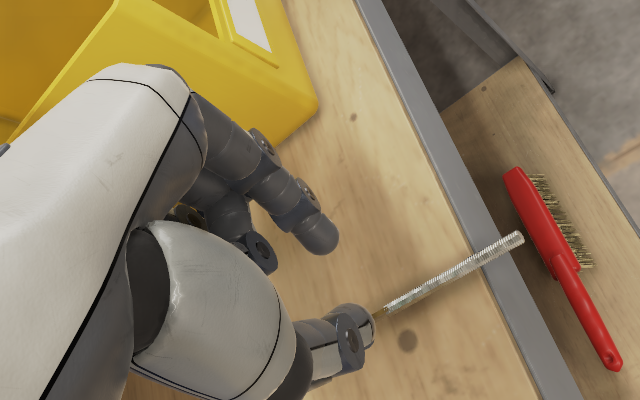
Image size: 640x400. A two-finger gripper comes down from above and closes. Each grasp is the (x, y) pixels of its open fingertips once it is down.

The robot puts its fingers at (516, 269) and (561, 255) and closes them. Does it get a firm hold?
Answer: No

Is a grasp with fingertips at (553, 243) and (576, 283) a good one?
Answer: No

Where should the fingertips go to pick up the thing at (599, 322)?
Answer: [[544, 273], [586, 252]]

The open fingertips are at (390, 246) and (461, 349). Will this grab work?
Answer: Yes

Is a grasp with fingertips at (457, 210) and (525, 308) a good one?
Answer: Yes

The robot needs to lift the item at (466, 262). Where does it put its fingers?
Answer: [[424, 231], [471, 334]]

